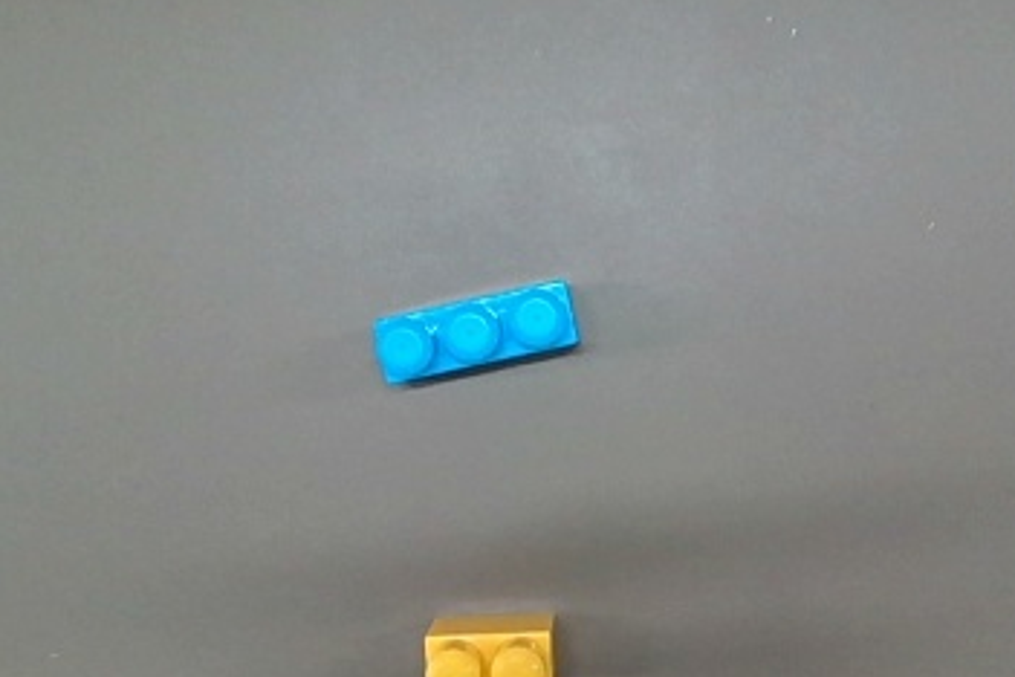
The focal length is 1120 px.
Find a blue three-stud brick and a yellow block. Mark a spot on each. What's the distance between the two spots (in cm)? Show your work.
Blue three-stud brick: at (469, 334), depth ≈ 52.7 cm
Yellow block: at (501, 652), depth ≈ 54.5 cm
Difference in the image plane ≈ 15.3 cm
Depth difference = 54.5 − 52.7 = 1.8 cm
Total distance = √(difference in the image plane² + depth difference²) = √(15.3² + 1.8²) = 15.4 cm
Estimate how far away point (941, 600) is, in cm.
59.1
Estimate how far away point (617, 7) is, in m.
0.553
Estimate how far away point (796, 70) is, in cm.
55.8
